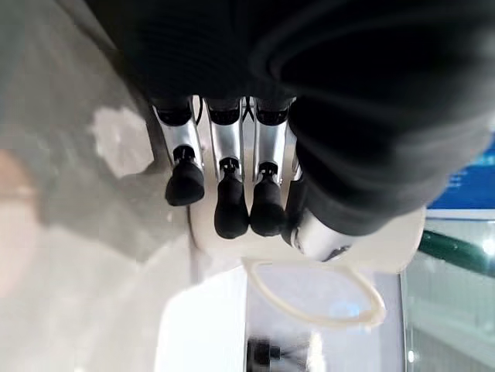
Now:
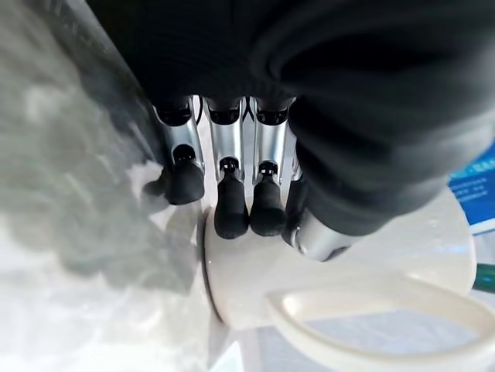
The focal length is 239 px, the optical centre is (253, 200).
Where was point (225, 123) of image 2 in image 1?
on the gripper
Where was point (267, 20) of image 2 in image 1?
on the gripper
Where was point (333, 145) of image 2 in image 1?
on the gripper
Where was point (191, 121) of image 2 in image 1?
on the gripper
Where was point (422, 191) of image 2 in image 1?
on the gripper
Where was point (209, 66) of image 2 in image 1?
on the gripper
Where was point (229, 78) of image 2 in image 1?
on the gripper
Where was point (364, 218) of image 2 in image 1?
on the gripper
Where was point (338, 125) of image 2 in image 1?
on the gripper
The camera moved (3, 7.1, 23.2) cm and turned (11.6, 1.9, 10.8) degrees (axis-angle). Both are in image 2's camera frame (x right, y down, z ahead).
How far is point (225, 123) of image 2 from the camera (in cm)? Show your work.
In image 1: it moves with the camera, so can't triangulate
Estimated depth ≈ 12.2 cm
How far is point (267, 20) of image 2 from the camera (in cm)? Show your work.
In image 1: it moves with the camera, so can't triangulate
Estimated depth ≈ 5.3 cm
